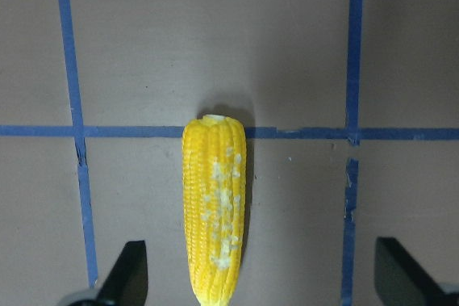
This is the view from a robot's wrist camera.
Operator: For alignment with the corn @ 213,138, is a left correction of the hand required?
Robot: Yes
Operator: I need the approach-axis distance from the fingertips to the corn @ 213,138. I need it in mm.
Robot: 121 mm
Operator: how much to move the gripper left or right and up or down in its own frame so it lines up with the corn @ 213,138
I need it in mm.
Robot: 25 mm left, 26 mm up
